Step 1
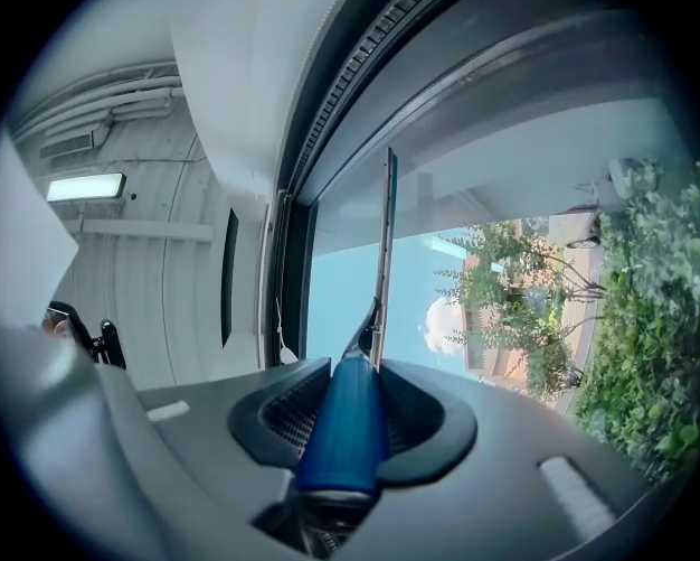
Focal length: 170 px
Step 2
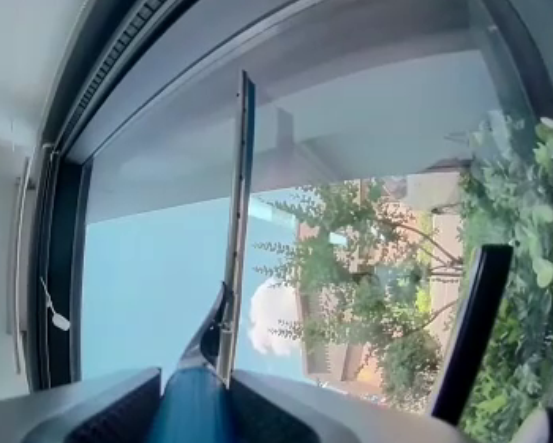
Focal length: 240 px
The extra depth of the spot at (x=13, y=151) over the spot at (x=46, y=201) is 2.9 inches.
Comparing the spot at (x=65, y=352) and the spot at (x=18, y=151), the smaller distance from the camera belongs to the spot at (x=65, y=352).
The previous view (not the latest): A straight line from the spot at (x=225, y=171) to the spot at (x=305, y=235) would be 13.5 inches long.
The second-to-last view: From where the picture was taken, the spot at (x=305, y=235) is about 20.8 inches away.
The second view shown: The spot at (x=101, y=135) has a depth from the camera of 14.0 inches.
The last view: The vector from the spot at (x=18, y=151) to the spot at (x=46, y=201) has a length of 13.5 inches.
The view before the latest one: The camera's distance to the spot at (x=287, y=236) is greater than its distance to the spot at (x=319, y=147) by 9.3 inches.
